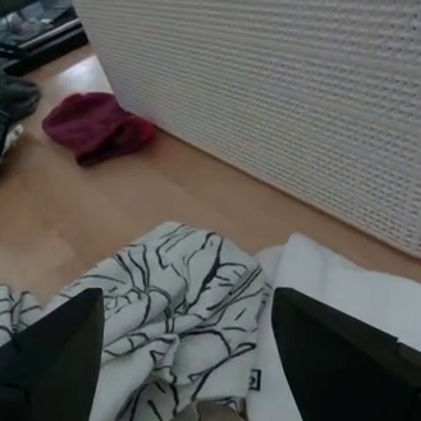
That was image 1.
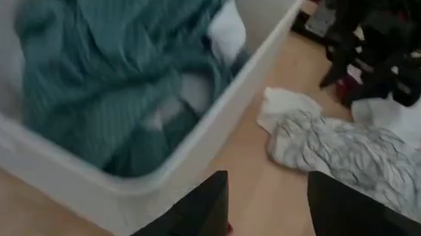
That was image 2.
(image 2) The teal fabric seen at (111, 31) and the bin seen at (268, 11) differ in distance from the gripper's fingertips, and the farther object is the bin.
